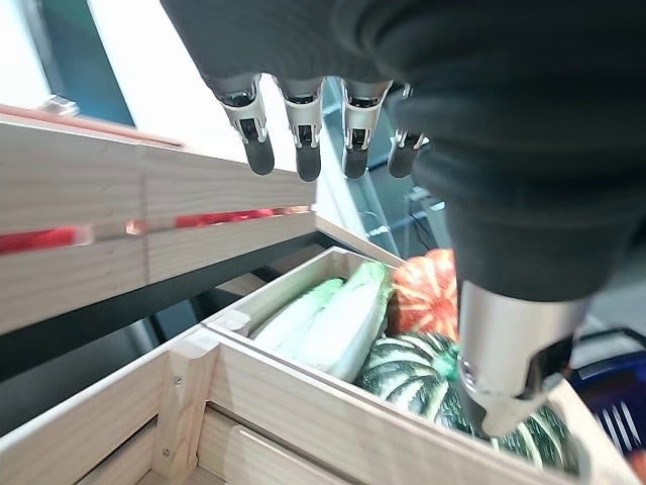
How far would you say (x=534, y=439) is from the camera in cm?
27.5

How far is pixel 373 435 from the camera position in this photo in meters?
0.25

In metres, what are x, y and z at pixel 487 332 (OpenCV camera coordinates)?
(0.040, 0.019, 0.080)

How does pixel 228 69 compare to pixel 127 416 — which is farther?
pixel 127 416

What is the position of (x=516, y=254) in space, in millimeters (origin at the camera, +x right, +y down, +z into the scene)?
(37, -1, 63)

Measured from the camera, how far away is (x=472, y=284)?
7.6 centimetres

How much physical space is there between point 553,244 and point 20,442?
0.794ft

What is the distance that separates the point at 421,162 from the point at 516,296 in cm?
3.6

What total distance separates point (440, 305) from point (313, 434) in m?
0.32

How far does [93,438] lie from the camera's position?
20.3 centimetres

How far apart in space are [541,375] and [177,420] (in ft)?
0.92

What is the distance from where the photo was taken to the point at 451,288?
52.1 cm

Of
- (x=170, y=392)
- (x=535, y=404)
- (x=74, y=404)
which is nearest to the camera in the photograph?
(x=535, y=404)

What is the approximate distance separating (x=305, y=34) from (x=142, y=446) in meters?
0.31

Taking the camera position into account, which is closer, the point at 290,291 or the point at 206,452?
the point at 206,452

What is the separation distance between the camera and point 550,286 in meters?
0.07

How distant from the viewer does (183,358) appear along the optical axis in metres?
0.25

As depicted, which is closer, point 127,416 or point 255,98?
point 255,98

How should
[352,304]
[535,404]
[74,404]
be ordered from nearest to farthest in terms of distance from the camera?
[535,404]
[74,404]
[352,304]

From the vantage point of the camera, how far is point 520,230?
0.196 feet

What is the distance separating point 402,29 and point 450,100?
13 mm

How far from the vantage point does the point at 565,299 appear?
0.07 m

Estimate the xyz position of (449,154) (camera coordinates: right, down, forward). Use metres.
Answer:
(0.023, -0.020, 0.059)
